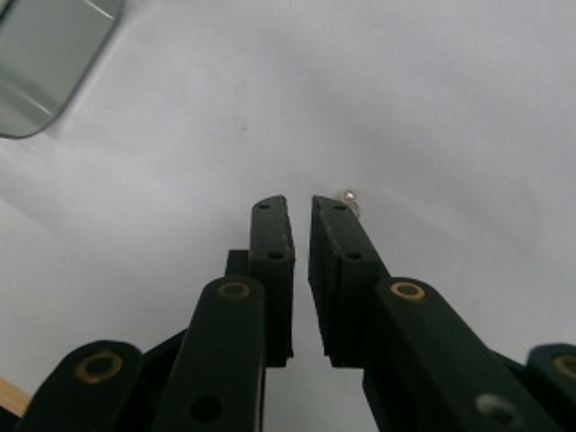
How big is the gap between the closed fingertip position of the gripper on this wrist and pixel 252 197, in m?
0.030

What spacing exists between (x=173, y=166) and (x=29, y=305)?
72 mm

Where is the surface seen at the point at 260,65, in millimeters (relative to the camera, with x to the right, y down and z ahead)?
(-10, -51, 132)

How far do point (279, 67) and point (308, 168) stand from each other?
35 mm

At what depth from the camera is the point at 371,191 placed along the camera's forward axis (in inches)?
5.43

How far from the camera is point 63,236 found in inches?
5.20

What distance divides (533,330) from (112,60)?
17.6 cm

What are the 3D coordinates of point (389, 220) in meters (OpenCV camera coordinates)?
(0.035, 0.002, 0.139)

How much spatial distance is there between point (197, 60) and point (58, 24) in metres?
0.048

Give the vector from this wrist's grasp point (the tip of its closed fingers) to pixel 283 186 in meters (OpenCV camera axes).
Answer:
(-0.004, -0.017, 0.023)

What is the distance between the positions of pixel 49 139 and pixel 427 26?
5.28 inches

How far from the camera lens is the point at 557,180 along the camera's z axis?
0.142 m

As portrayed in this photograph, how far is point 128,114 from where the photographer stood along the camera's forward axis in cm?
13.0

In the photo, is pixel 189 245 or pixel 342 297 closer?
pixel 342 297

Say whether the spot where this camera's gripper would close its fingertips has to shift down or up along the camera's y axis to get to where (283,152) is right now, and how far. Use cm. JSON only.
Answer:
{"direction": "up", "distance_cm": 2.8}

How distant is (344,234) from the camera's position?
8.5 cm

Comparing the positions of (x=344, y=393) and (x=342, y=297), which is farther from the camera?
(x=344, y=393)

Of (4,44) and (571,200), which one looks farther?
(571,200)

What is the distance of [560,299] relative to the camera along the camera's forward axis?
146mm

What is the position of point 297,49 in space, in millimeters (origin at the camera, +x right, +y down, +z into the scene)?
(3, -56, 132)

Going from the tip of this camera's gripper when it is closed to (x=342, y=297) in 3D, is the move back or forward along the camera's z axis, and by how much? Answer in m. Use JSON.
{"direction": "back", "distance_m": 0.036}

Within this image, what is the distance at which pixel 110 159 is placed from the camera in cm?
13.1

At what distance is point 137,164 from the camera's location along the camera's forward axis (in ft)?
0.431

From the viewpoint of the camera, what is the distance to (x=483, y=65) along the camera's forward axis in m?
0.137

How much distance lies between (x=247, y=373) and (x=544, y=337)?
0.138 meters
